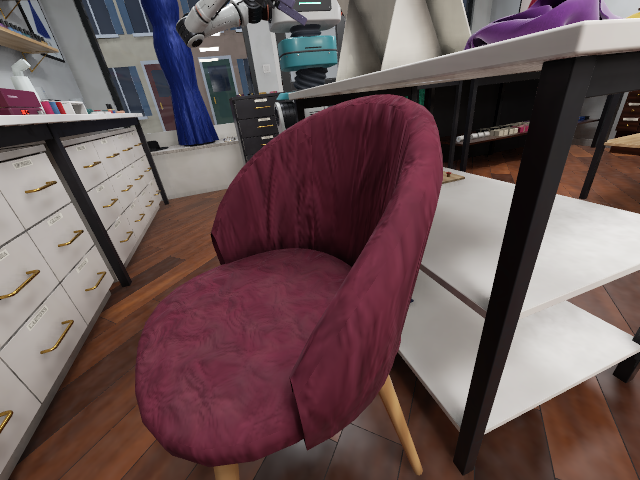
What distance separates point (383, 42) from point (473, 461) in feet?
3.54

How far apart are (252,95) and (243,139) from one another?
385mm

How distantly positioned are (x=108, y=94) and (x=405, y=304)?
150.02 inches

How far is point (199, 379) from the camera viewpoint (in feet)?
1.21

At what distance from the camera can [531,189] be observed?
332 mm

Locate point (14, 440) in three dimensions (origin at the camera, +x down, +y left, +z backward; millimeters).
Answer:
(520, 792, -711)

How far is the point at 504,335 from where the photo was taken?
433 mm

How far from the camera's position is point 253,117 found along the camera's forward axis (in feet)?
8.26

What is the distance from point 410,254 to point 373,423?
0.69 meters

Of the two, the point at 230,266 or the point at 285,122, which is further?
the point at 285,122

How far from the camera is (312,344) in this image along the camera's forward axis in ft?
0.88

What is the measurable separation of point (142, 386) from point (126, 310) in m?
1.15

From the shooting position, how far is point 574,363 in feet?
2.30

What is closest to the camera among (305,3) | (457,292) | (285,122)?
(457,292)

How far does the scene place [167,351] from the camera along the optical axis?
1.380ft

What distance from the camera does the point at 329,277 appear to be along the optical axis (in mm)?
549

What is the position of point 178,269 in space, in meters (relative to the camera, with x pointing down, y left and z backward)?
(0.174, 0.834, -1.617)

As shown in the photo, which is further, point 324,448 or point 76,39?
point 76,39

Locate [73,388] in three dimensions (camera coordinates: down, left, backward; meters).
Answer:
(0.516, 0.857, -0.953)

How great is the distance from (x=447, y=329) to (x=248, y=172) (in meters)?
0.73

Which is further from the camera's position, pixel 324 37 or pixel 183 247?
pixel 183 247

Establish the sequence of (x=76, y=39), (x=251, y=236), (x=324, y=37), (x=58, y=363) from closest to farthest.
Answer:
1. (x=251, y=236)
2. (x=58, y=363)
3. (x=324, y=37)
4. (x=76, y=39)

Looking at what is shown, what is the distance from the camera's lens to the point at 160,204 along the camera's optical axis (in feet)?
9.42
